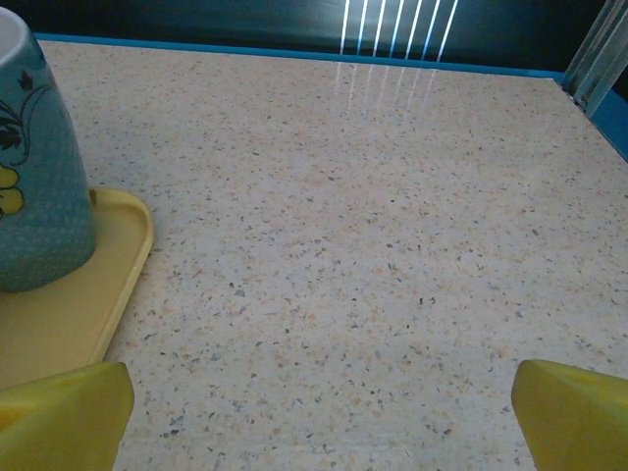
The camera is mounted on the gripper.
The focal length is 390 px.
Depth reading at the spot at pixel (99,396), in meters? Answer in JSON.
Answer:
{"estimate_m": 0.082}
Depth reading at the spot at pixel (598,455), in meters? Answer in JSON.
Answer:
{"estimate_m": 0.067}
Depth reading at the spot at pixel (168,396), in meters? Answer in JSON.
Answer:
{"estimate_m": 0.159}
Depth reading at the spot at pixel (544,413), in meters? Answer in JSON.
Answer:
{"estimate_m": 0.081}
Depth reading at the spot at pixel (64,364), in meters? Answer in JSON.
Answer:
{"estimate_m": 0.161}
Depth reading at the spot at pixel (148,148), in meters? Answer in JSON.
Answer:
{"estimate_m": 0.268}
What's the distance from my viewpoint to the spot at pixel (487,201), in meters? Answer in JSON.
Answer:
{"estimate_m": 0.259}
